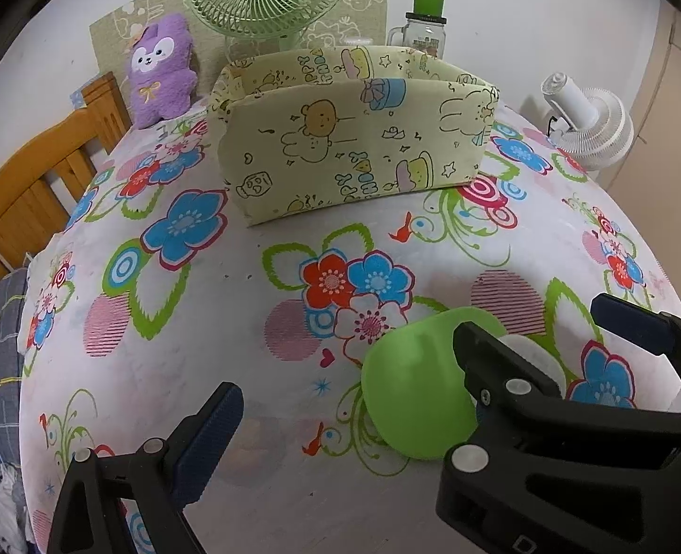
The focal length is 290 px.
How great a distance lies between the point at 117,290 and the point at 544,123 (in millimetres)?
1106

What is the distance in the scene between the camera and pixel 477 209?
215 millimetres

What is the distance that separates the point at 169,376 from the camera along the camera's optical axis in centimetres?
14.4

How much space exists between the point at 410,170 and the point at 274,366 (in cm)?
16.2

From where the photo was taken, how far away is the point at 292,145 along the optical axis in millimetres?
160

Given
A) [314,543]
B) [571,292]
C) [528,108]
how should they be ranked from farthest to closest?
[528,108]
[571,292]
[314,543]

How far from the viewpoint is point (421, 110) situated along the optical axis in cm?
15.8

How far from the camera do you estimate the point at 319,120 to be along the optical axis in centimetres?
14.8

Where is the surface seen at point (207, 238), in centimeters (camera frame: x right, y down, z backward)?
(-10.3, -3.1, -20.6)

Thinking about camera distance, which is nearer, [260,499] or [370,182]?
[260,499]

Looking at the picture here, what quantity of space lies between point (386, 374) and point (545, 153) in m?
0.37

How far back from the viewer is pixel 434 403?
0.13 meters

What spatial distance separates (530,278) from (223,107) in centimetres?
22.2

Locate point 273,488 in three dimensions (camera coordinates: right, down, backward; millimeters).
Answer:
(-34, 100, -110)

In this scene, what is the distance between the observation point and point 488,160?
263mm

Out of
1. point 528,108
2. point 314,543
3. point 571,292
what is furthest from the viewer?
point 528,108

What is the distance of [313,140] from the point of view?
160 millimetres

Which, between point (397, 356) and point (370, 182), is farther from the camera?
point (370, 182)

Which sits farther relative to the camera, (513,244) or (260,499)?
(513,244)

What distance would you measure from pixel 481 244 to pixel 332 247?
109mm

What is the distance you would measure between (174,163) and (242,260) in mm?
206

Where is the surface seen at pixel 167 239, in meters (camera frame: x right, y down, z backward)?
(-0.144, -0.033, -0.209)

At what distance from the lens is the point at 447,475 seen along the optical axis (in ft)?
0.14
